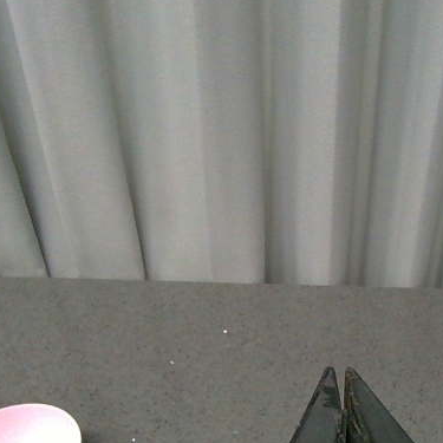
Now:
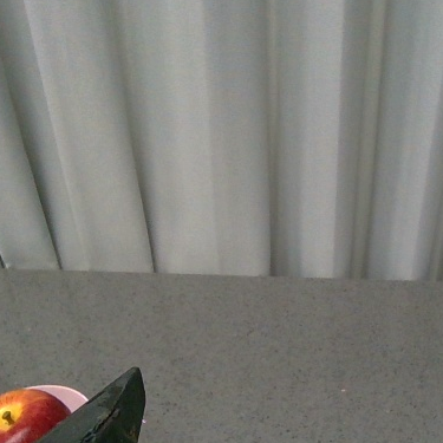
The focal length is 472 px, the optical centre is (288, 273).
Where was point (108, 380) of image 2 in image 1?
[96, 396]
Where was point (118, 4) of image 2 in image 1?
[106, 3]
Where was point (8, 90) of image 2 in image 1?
out of view
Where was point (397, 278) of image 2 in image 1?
[395, 285]
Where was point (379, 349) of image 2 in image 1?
[377, 360]
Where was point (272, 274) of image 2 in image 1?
[267, 281]
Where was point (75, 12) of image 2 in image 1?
[60, 11]
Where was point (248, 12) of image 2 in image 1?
[241, 12]
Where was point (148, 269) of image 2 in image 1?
[139, 277]
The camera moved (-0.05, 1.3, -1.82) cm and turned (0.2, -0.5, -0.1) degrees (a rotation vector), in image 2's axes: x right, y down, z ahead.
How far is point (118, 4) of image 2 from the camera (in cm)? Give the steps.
Match in image 1: (106, 3)
Lens distortion: too large to triangulate
Depth ~ 53.2 cm
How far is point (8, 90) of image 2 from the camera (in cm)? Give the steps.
Match in image 1: out of view, so can't triangulate
Depth ~ 58.7 cm
